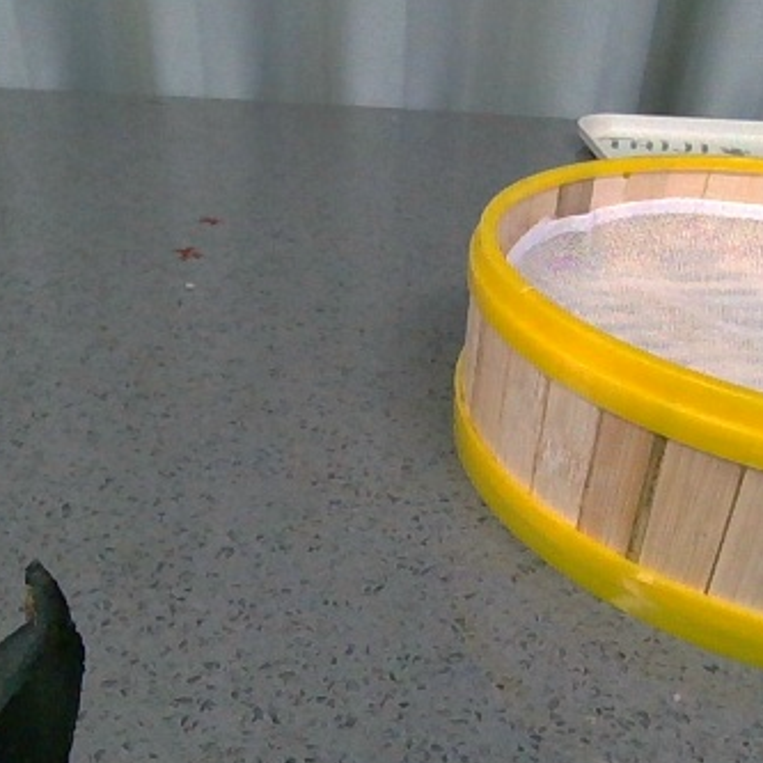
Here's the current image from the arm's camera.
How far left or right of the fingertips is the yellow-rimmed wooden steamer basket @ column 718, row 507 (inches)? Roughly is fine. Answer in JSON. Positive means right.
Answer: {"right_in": 3}
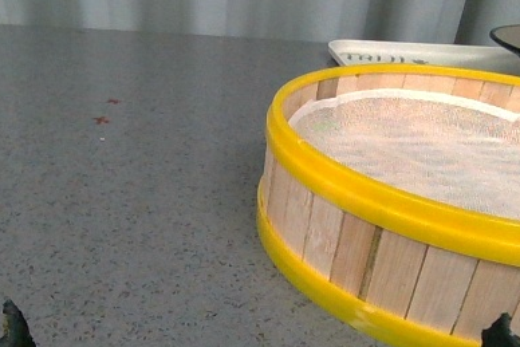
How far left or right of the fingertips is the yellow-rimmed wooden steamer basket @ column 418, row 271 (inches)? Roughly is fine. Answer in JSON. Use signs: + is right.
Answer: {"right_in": 3}
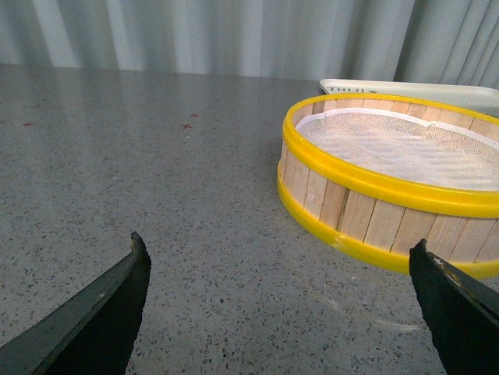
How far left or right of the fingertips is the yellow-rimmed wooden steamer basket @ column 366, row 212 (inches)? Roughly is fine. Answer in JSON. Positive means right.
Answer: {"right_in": 3}
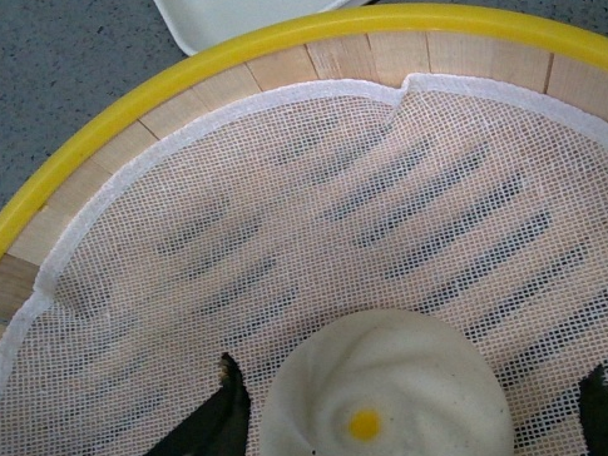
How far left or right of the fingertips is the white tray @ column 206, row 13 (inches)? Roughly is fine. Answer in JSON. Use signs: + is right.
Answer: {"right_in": -3}
